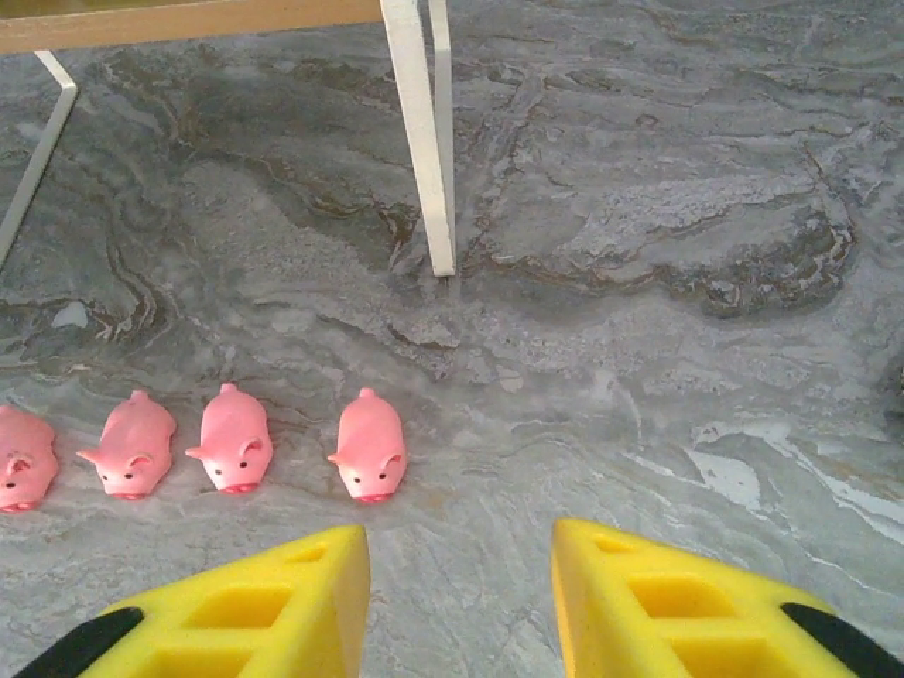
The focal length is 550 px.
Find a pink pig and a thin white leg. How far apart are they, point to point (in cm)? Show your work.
Pink pig: pixel (233, 452), depth ≈ 24.7 cm
Thin white leg: pixel (23, 197), depth ≈ 36.5 cm
Gap across the image ≈ 23.9 cm
Depth gap = 36.5 − 24.7 = 11.8 cm
Distance = √(gap across the image² + depth gap²) = √(23.9² + 11.8²) = 26.7 cm
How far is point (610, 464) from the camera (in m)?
0.258
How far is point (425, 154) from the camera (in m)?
0.229
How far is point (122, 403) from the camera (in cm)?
26.4
